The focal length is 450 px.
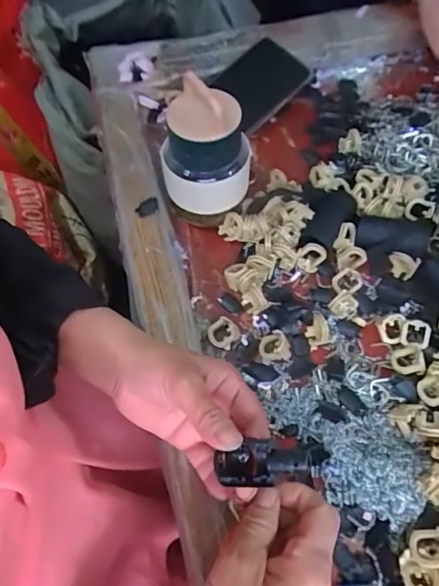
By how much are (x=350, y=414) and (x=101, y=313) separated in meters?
0.20

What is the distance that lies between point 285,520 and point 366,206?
0.920 ft

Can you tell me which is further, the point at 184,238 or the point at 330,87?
the point at 330,87

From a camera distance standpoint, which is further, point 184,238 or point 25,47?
point 25,47

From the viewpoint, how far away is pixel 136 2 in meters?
0.88

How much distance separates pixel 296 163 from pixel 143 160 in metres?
0.16

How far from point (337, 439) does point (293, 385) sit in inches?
2.10

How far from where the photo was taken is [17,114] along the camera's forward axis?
94.2 cm

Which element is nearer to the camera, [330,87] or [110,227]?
[330,87]

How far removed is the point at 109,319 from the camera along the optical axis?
0.31 meters

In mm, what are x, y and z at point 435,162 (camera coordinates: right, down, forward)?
(214, -129, 447)

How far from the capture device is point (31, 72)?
0.93m

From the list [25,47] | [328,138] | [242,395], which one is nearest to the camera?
[242,395]

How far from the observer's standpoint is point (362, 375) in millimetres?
361

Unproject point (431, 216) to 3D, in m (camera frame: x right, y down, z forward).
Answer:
(0.194, -0.070, 0.411)

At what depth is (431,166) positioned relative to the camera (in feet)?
1.46

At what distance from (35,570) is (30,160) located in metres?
0.93

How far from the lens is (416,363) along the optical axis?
0.36 meters

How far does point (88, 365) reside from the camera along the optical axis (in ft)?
1.03

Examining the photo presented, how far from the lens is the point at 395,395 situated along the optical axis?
35.2 cm

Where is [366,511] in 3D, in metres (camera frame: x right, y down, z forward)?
(0.101, 0.151, 0.312)

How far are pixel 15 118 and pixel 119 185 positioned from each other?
636 millimetres

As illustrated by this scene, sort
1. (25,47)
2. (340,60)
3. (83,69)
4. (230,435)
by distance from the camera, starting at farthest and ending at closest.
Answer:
(83,69) > (25,47) > (340,60) > (230,435)
